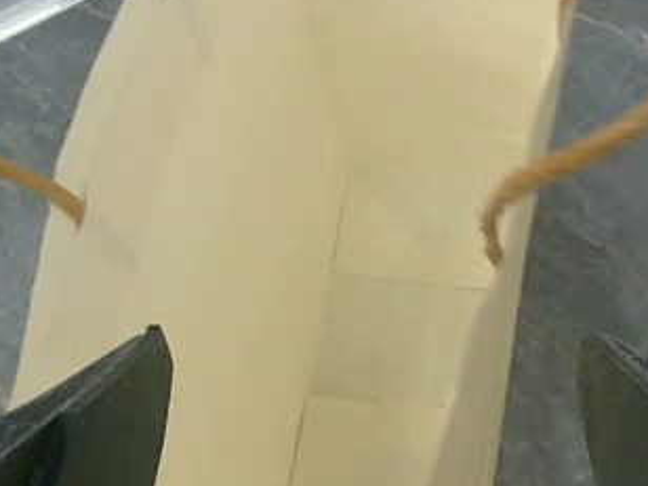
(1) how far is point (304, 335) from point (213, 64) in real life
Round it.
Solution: 19 centimeters
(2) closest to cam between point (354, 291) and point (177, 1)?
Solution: Point (177, 1)
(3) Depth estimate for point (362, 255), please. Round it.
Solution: 46 centimeters
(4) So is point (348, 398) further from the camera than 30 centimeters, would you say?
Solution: Yep
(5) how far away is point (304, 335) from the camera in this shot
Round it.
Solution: 43 centimeters
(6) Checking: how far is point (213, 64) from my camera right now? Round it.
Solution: 27 centimeters
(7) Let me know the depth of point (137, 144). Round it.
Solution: 24 centimeters
